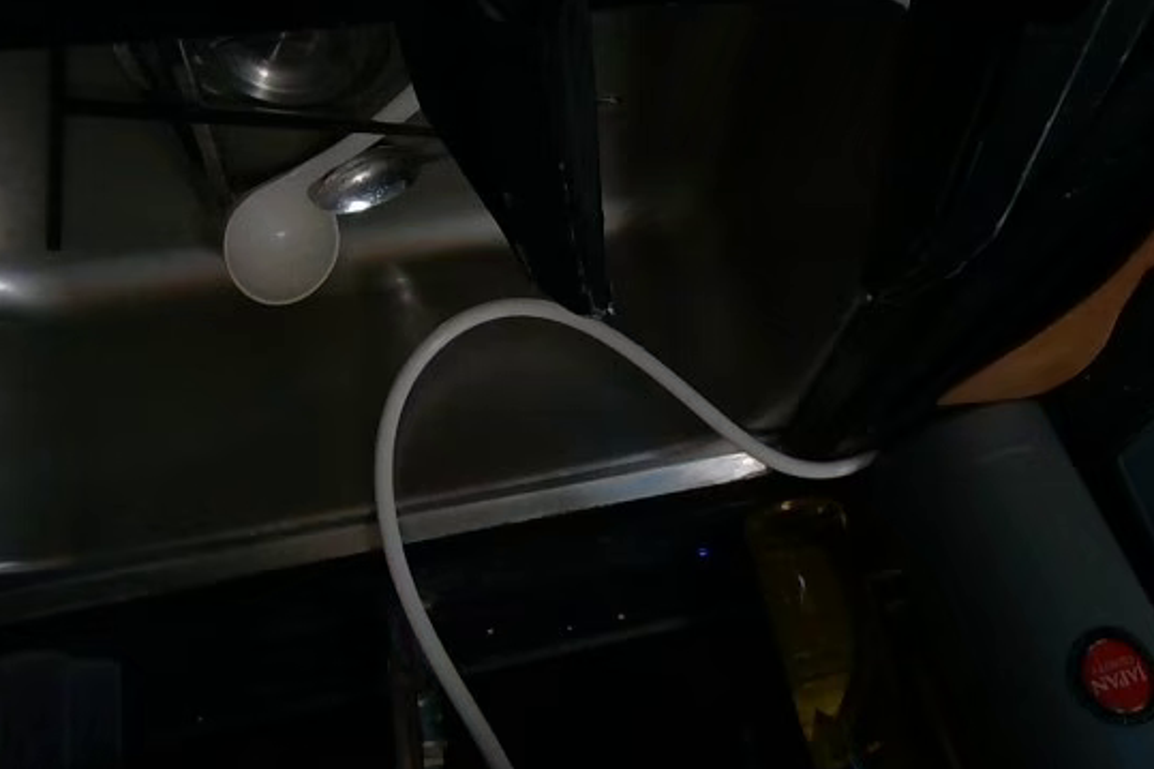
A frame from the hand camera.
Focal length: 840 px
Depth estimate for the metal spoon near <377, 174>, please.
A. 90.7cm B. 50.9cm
B
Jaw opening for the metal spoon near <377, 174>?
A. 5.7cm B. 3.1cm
B
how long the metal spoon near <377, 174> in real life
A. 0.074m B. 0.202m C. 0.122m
A
